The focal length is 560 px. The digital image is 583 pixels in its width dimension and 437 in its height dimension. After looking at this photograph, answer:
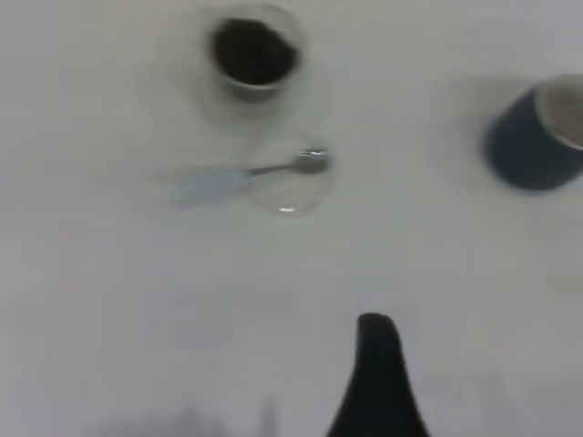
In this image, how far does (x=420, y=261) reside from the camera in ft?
1.672

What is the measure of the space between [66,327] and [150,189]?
0.438 ft

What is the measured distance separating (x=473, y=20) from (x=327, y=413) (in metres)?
0.442

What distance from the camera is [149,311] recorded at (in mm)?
459

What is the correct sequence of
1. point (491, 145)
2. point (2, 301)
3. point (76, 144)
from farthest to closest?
1. point (491, 145)
2. point (76, 144)
3. point (2, 301)

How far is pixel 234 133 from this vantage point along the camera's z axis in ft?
1.723

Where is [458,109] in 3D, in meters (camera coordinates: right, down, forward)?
(0.164, -0.117, 0.571)

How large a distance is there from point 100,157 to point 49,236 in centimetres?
8.1

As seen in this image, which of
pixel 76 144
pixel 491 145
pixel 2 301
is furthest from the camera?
pixel 491 145

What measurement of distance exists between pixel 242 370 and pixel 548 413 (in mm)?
265

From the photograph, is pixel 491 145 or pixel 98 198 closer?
pixel 98 198

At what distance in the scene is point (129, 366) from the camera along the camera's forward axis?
0.443 metres

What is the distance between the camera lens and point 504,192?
0.546m

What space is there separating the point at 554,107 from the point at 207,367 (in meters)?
0.361

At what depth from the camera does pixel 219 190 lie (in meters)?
0.504

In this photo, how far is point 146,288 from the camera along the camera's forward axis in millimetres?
465

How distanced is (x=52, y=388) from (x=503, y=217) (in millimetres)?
420

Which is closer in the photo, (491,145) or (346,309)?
(346,309)

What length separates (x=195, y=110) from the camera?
1.730 ft

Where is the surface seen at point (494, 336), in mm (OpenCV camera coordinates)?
(174, 99, 497)

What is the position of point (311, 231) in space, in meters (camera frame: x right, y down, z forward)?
(0.013, 0.006, 0.504)

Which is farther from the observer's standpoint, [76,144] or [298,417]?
[76,144]

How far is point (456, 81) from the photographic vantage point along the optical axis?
58.2 cm
